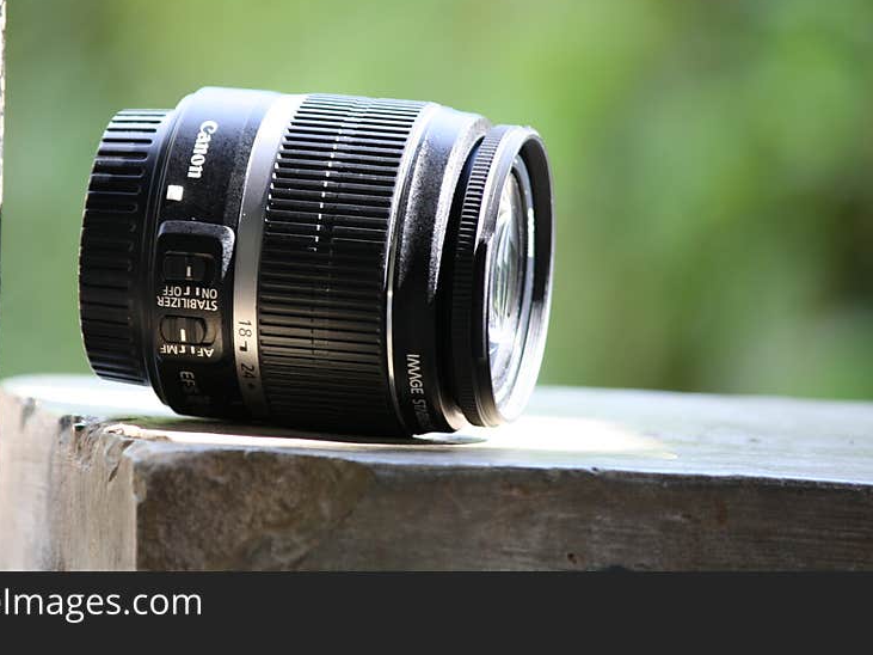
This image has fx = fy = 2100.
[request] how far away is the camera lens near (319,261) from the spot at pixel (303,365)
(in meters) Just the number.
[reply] 0.021
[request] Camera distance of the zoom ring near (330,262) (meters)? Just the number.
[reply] 0.421
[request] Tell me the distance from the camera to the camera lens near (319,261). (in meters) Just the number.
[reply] 0.421
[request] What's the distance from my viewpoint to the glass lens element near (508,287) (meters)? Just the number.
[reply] 0.459
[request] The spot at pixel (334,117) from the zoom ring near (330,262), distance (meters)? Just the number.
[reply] 0.036
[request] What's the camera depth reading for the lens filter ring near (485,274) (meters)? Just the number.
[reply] 0.419
